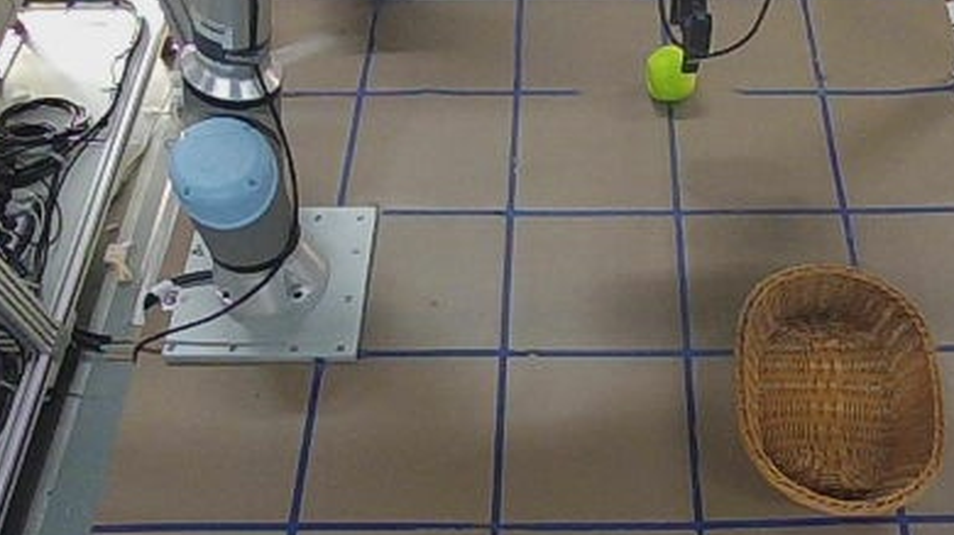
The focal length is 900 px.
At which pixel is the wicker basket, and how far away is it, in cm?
(840, 387), 112.8 cm
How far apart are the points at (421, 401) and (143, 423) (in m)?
0.346
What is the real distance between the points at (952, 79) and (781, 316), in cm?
54.2
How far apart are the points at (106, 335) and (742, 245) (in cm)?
162.9
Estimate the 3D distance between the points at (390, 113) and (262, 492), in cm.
63.9
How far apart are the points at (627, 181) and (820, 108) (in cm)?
33.6
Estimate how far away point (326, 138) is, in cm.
137.3
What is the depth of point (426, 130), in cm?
137.6
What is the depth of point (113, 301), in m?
2.210
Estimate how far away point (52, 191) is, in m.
2.171
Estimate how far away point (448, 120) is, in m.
1.390
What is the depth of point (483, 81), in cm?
143.5
